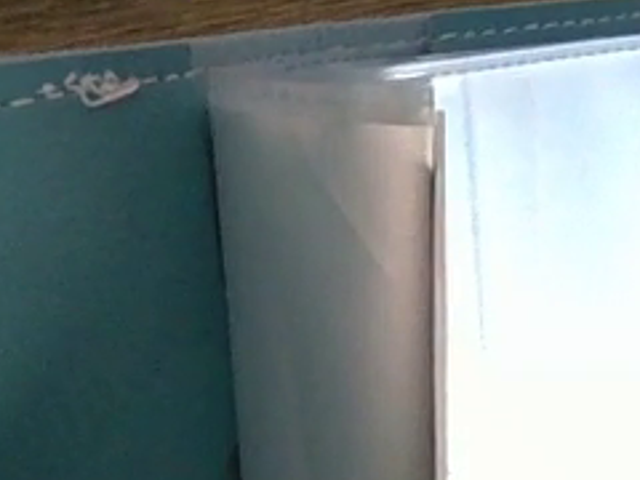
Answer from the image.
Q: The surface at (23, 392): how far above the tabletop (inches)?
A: 0.0 in.
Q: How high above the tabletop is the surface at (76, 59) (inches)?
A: 0.0 in.
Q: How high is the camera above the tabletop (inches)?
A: 4.8 in.
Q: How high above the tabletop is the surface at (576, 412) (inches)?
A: 0.7 in.
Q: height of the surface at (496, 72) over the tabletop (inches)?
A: 0.7 in.
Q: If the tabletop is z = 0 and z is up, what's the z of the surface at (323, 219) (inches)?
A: 1.0 in.
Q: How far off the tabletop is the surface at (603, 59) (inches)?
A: 0.7 in.
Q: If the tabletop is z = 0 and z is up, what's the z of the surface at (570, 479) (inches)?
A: 0.7 in.
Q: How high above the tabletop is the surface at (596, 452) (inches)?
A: 0.7 in.
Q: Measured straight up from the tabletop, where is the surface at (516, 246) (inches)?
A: 0.7 in.
